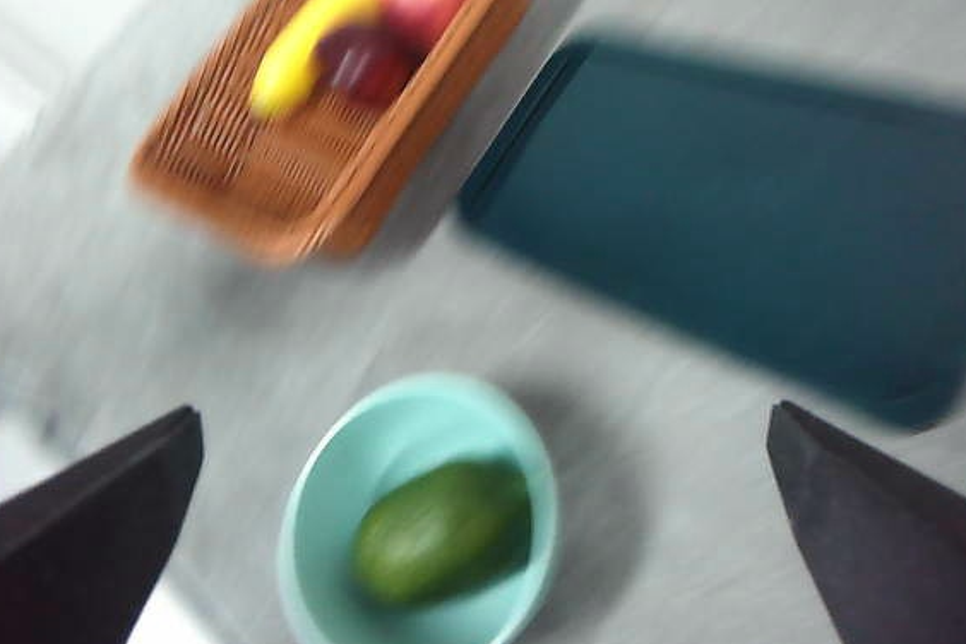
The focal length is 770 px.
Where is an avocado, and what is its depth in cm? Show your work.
Position in the image: (449, 531)
Endpoints: (354, 561), (529, 503)
Span in the image = sqrt((529 - 354)^2 + (561 - 503)^2) = 184 px
Actual span ≈ 7.6 cm
Distance = focal length * actual span / span in the image = 770 * 7.6 / 184 = 31.8 cm
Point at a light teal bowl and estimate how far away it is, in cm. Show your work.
Position in the image: (427, 420)
Endpoints: (286, 514), (557, 514)
Span in the image = 557 - 286 = 271 px
Actual span ≈ 11.6 cm
Distance = focal length * actual span / span in the image = 770 * 11.6 / 271 = 33.0 cm
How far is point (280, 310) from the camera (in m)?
0.48
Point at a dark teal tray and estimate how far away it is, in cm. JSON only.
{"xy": [819, 228], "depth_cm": 36.2}
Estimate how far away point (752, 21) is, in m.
0.44
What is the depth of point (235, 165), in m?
0.55
